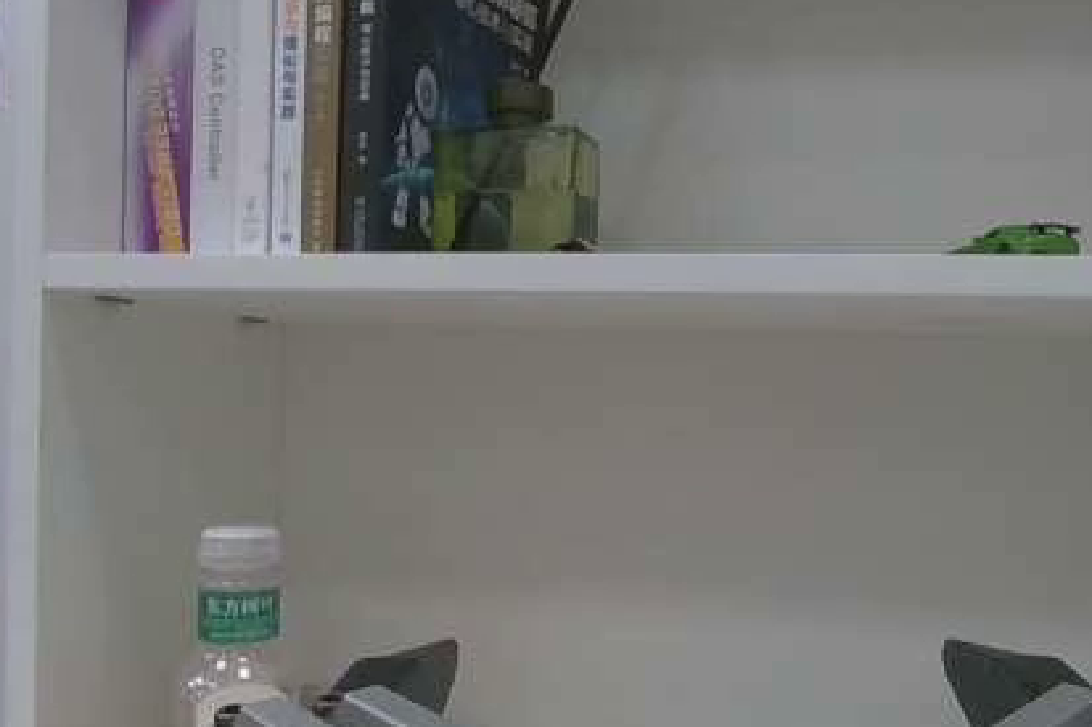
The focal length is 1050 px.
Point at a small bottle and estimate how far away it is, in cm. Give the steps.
Position in the image: (519, 175)
Edges: (434, 163), (596, 163)
Size in the image = 596 - 434 = 162 px
Actual size ≈ 9.4 cm
Distance = focal length · actual size / size in the image = 1050 · 9.4 / 162 = 60.9 cm
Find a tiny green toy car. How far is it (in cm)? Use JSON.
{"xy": [1043, 233], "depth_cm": 49.4}
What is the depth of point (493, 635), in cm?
73.3
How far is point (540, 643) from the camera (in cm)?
72.7
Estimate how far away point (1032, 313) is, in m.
0.51
